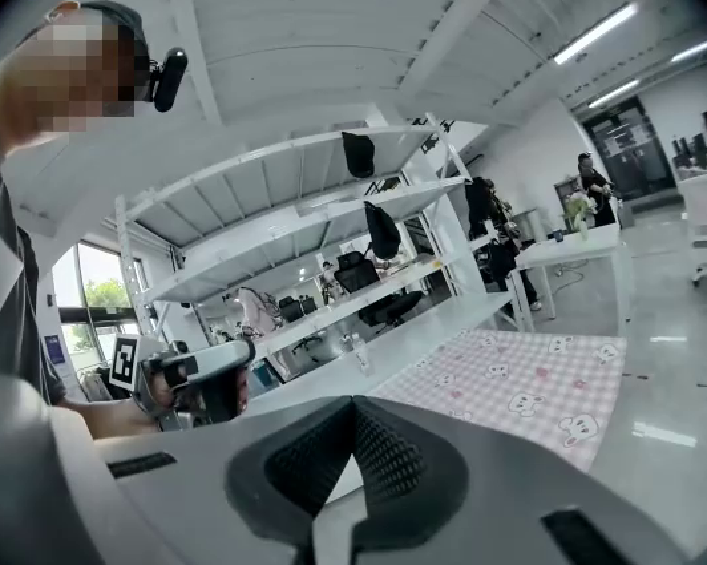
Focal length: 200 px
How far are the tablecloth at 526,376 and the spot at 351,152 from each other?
114.3 cm

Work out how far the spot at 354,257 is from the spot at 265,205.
110.9 cm

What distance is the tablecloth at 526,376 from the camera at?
42.8 cm

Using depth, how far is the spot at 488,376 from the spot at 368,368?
53.6 cm

